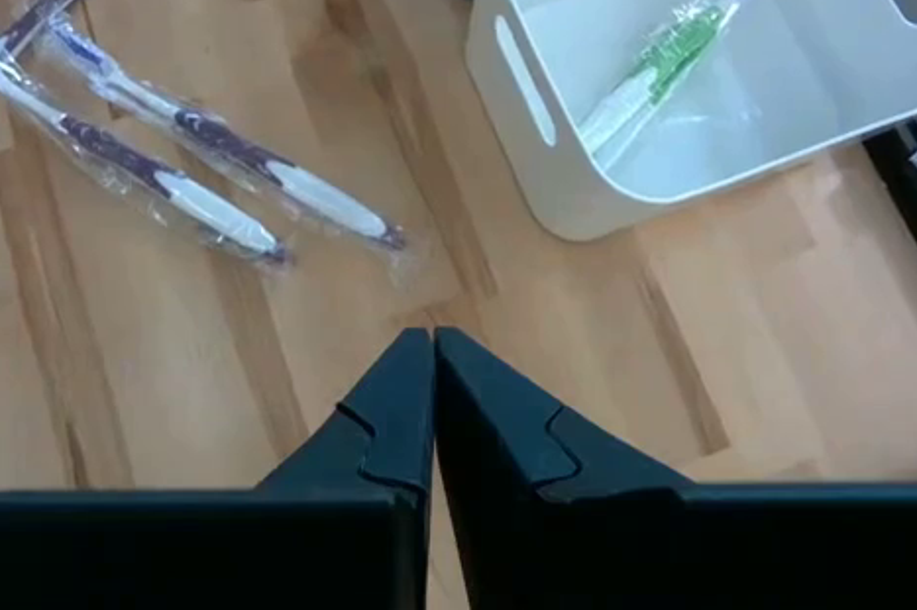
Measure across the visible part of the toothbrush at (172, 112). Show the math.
Actual size ≈ 18.3 cm
Endpoints: (51, 36), (383, 246)
Size in pixels = √((383 - 51)² + (246 - 36)²) = 393 px
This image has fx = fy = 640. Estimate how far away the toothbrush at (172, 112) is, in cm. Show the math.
Depth = focal length × actual size / size in pixels = 640 × 18.3 / 393 = 29.8 cm
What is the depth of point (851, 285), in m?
0.31
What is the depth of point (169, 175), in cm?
28.8
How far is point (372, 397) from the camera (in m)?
0.08
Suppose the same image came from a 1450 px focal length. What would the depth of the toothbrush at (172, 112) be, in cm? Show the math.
Depth = focal length × actual size / size in pixels = 1450 × 18.3 / 393 = 67.5 cm
